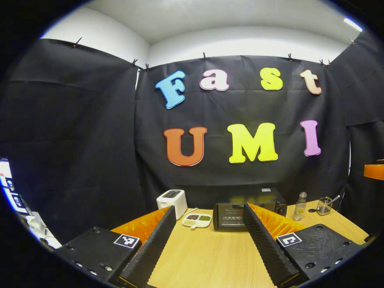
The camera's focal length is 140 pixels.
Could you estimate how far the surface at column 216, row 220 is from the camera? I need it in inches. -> 21.4
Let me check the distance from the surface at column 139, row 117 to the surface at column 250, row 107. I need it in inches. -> 31.2
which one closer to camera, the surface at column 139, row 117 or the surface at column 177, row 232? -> surface at column 177, row 232
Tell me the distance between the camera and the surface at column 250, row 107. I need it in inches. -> 34.9
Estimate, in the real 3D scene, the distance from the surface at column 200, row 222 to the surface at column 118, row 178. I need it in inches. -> 23.9
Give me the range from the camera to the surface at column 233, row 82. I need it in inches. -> 36.6
